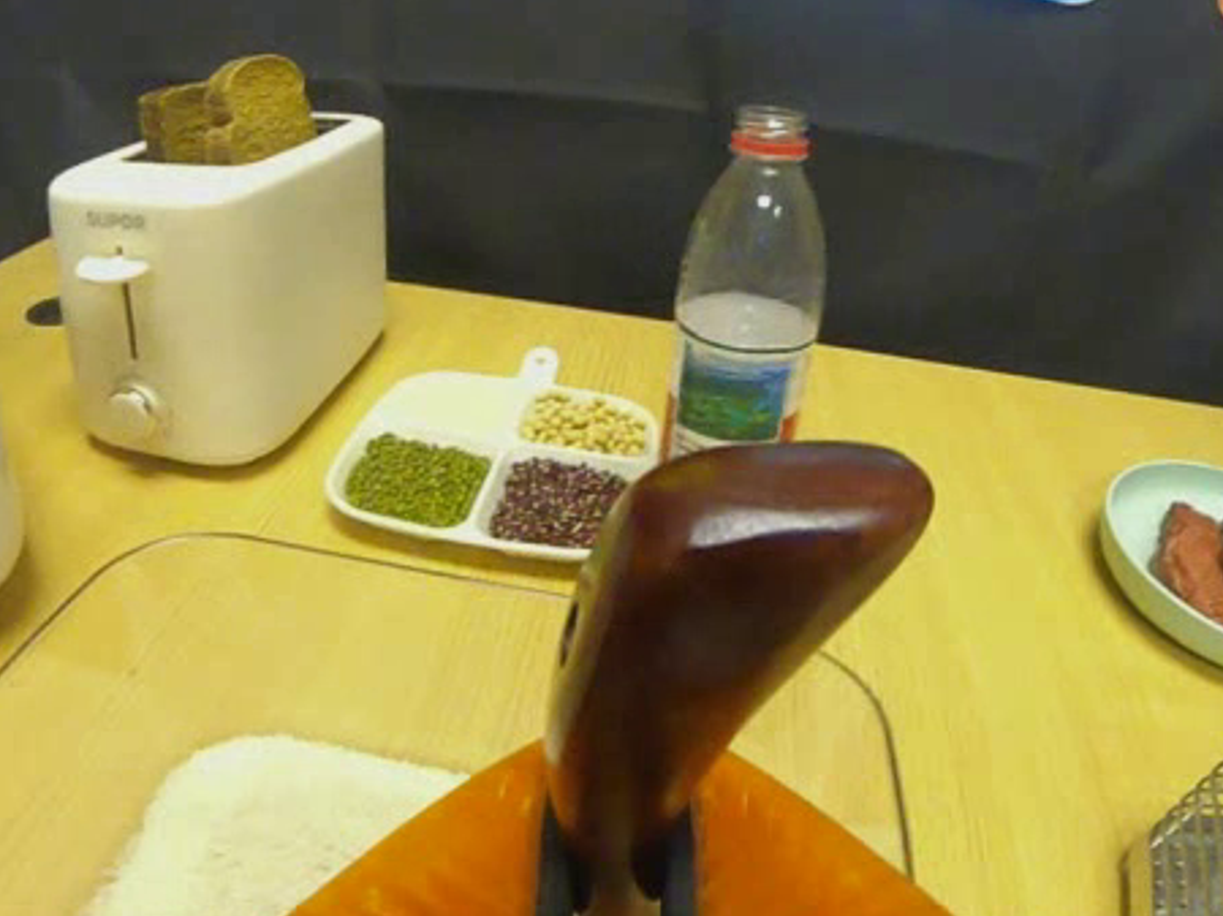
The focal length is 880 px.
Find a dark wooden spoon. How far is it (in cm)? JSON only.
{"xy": [735, 564], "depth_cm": 7.4}
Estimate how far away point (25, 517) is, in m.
0.361
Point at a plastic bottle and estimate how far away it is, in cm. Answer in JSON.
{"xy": [748, 294], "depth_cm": 33.9}
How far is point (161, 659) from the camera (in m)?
0.297
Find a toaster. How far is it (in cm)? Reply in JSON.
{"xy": [224, 294], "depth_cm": 36.8}
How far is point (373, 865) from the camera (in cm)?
9.7
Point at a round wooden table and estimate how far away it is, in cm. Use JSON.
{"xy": [1009, 661], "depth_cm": 33.1}
